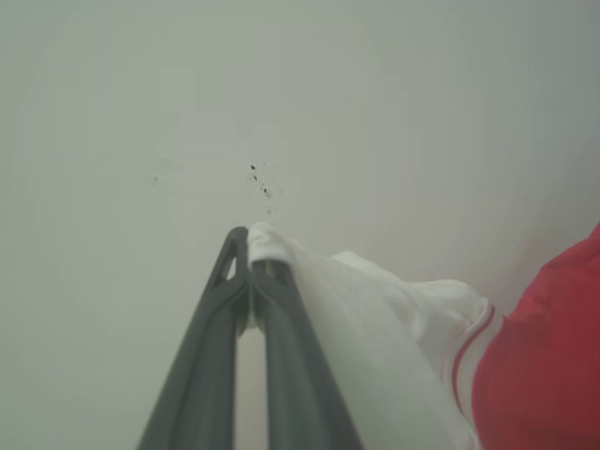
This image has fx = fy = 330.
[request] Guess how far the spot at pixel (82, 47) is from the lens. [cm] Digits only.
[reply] 34
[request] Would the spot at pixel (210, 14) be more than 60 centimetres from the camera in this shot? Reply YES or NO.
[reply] NO.
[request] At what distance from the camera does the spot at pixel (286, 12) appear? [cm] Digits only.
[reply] 37
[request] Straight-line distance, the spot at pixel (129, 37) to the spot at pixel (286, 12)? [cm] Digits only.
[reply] 19
